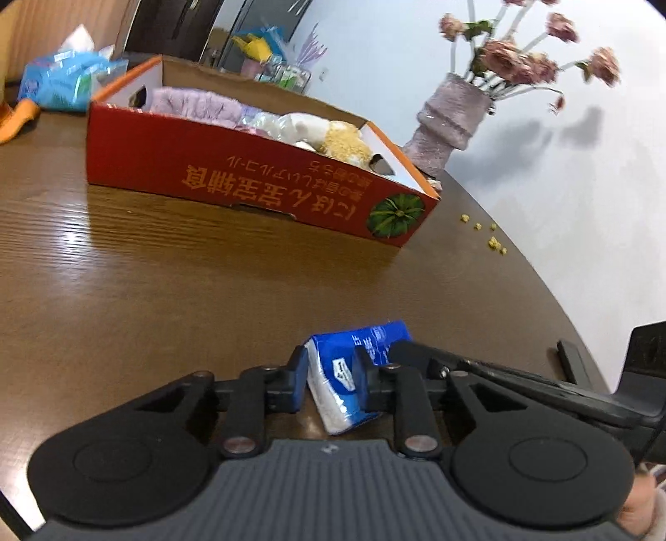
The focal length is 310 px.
The z-distance from the camera to the spot at pixel column 403, row 71 is 1.048 meters.
The spot at pixel column 224, row 310 lies at roughly 0.180 meters from the camera.
The distance from the spot at pixel column 197, row 210 to the spot at pixel column 85, row 243 is 0.095 meters.
